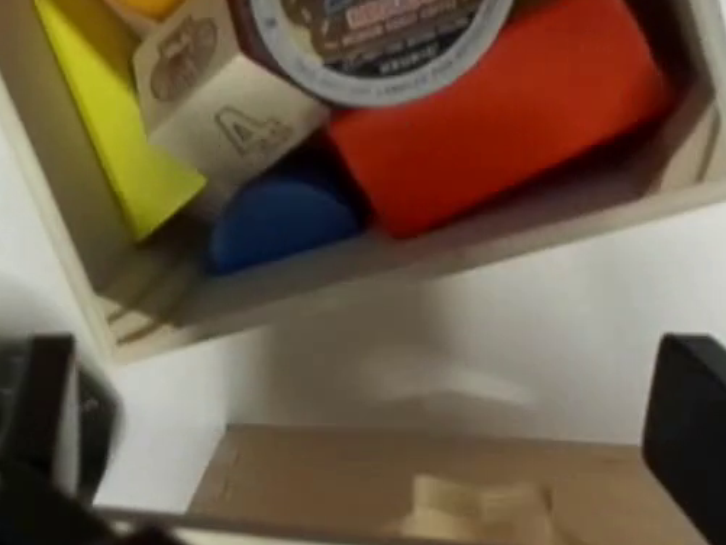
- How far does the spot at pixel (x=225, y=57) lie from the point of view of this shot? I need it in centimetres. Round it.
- 22 cm
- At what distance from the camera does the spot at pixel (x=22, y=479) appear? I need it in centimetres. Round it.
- 11 cm
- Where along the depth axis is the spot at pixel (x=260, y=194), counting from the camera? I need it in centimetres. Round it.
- 24 cm
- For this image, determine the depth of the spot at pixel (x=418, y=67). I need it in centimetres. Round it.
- 20 cm
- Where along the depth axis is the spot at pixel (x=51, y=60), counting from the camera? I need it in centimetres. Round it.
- 23 cm
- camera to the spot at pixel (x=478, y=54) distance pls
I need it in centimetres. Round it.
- 21 cm
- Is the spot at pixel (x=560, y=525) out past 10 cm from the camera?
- yes
